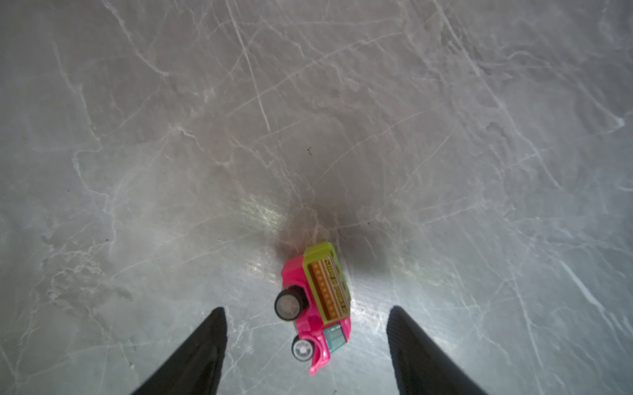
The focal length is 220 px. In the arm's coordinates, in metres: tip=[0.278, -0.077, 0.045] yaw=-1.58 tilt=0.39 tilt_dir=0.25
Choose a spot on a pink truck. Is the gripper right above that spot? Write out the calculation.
Pink truck: pixel (313, 299)
Going straight down, the gripper lands at: (308, 308)
Gap right in the image ≈ 0.002 m
Gap up in the image ≈ 0.004 m
Image right, in the arm's axes = (cos(yaw), sin(yaw)) = (cos(-1.58), sin(-1.58)) = (-0.009, -1.000)
Image up, in the arm's axes = (-sin(yaw), cos(yaw)) = (1.000, -0.009)
Move = gap right * image right + gap up * image up = 0.002 * (-0.009, -1.000) + 0.004 * (1.000, -0.009) = (0.004, -0.002) m
Goal = tip + move = (0.278, -0.077) + (0.004, -0.002) = (0.282, -0.079) m
Distance to move = sqrt(0.004^2 + (-0.002)^2) = 0.004 m
Lined up (within 0.02 m)? 0.004 < 0.02, so yes
